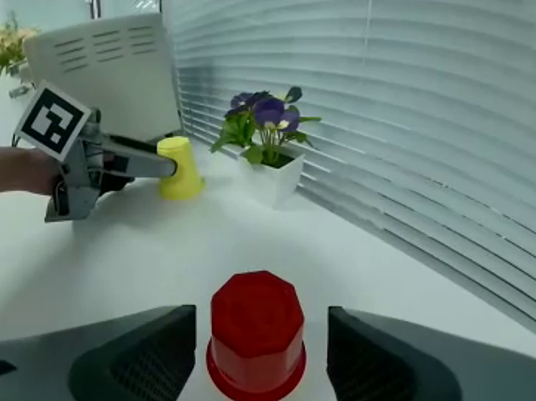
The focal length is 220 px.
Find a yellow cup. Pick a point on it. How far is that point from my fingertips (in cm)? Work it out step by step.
Where the fingertips would meet: pixel (247, 301), depth ≈ 10.7 cm
Yellow cup: pixel (185, 185), depth ≈ 31.1 cm
Forward = object depth - fingertip depth = 31.1 - 10.7 = 20.4 cm
Right of the fingertips ≈ -10.1 cm
Down from the fingertips ≈ -6.9 cm
Straight-line distance = sqrt(forward^2 + right^2 + down^2) = sqrt(20.4^2 + (-10.1)^2 + (-6.9)^2) = 23.8 cm
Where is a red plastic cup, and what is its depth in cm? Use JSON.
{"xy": [256, 351], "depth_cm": 8.7}
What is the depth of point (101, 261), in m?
0.213
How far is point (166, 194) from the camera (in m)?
0.313
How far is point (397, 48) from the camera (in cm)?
18.3
